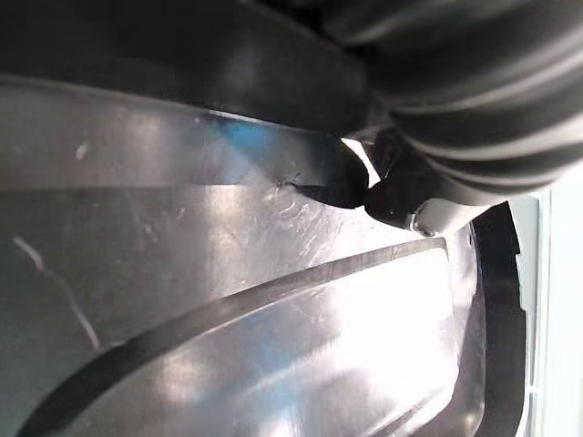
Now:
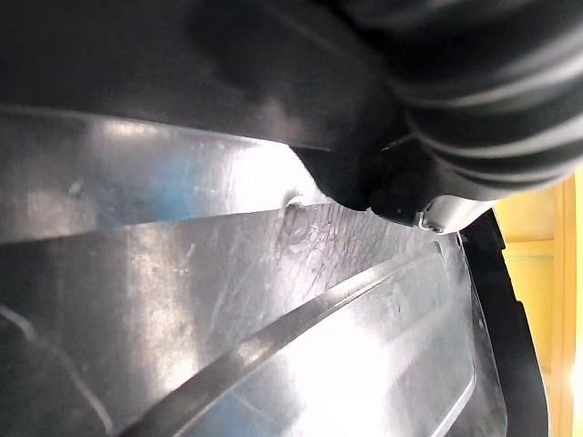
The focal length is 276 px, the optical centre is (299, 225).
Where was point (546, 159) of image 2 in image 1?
on the gripper
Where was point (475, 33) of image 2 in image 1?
on the gripper
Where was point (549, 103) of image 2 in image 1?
on the gripper
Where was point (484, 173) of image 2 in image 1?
on the gripper
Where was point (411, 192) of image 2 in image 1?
on the gripper
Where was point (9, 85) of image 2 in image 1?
on the gripper
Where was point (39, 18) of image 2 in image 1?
on the gripper
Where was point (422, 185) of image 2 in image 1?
on the gripper
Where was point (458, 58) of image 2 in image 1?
on the gripper
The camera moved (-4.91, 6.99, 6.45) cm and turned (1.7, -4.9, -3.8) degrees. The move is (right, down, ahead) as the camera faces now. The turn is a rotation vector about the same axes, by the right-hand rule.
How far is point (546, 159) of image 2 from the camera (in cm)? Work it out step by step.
In image 1: it moves with the camera, so can't triangulate
Depth ≈ 5.5 cm
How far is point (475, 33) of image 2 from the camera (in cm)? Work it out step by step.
In image 1: it moves with the camera, so can't triangulate
Depth ≈ 4.1 cm
